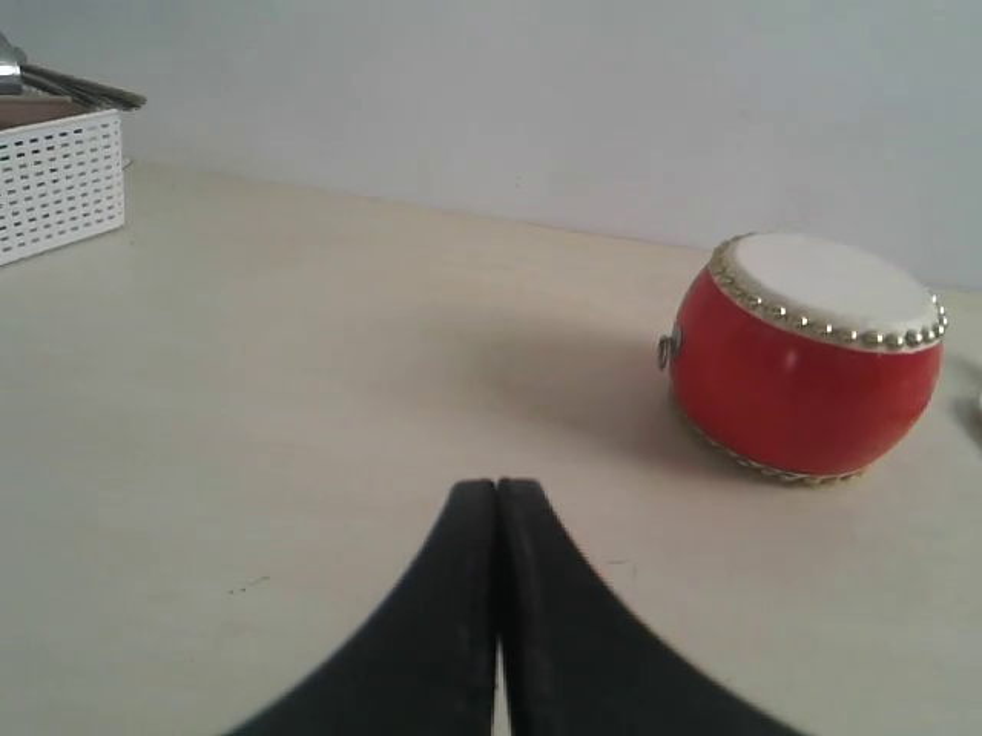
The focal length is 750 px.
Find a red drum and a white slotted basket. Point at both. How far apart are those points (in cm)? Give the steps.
Red drum: at (800, 353), depth: about 37.3 cm
White slotted basket: at (59, 164), depth: about 51.1 cm
Offset across the image: about 45.8 cm
Depth offset = 51.1 - 37.3 = 13.8 cm
Distance = sqrt(offset across the image^2 + depth offset^2) = sqrt(45.8^2 + 13.8^2) = 47.8 cm
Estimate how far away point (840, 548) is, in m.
0.38
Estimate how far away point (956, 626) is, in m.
0.35
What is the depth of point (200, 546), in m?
0.34
